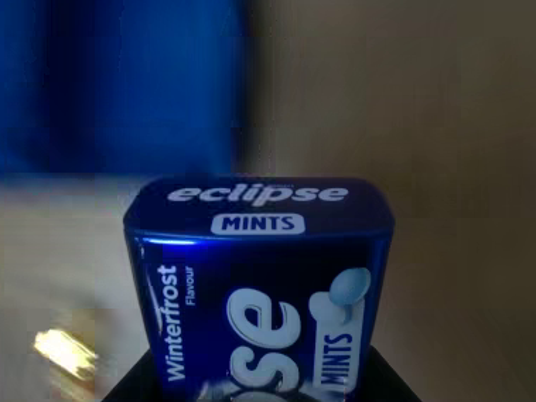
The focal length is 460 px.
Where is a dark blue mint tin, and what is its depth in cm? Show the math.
Pixel: (258, 251)
Opposite edges: (144, 317), (375, 317)
Span in pixels = 375 - 144 = 231 px
Physical span ~ 3.3 cm
Distance = focal length * physical span / span in pixels = 460 * 3.3 / 231 = 6.6 cm
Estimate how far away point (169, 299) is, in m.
0.064
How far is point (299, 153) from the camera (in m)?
0.262
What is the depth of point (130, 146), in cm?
25.8
